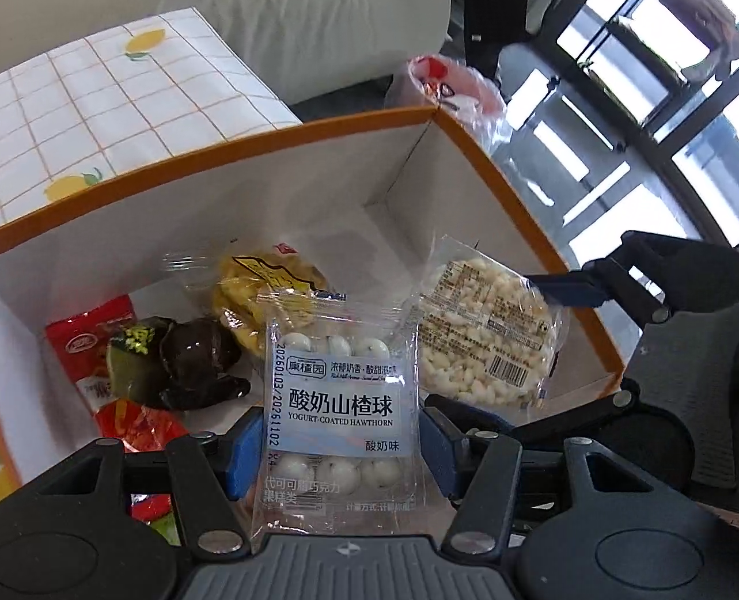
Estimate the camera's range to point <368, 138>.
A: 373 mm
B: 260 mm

B: 260 mm

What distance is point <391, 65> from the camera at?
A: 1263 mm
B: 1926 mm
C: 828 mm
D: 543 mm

C: 828 mm

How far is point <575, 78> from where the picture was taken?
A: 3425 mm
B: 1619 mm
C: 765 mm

B: 1619 mm

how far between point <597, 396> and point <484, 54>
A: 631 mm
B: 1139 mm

B: 1139 mm

